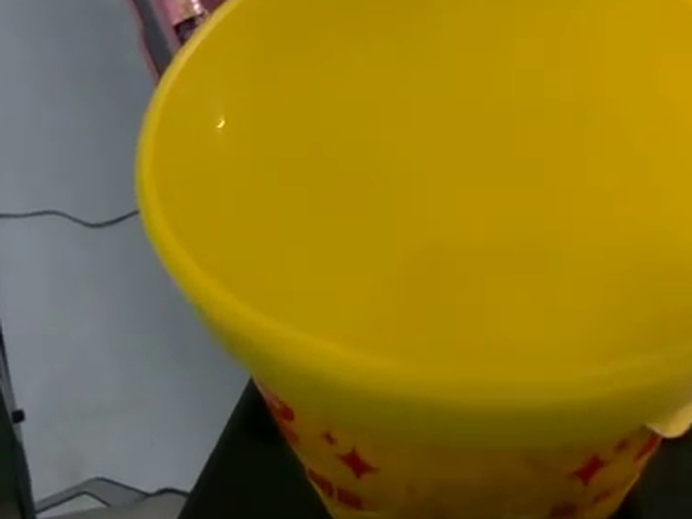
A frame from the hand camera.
### Compare pixel (96, 4) with pixel (76, 340): which one is closer to the camera?
pixel (76, 340)

### how much farther is pixel (113, 468) compared to pixel (63, 494)
Use meters.
about 0.23 metres

### Please identify which of pixel (85, 510) and pixel (102, 130) is nearest the camera.
pixel (85, 510)

### What's the distance between pixel (143, 423) and pixel (102, 130)? Use meters.
about 0.81 metres

### From pixel (63, 494), how far is pixel (96, 4)? Use meters.
about 1.58 metres

### What is the Euclidean distance between pixel (85, 510) and pixel (113, 468)? Use meters.
about 0.26 metres

### please estimate depth for pixel (143, 423)
Use meters.
about 1.22 metres

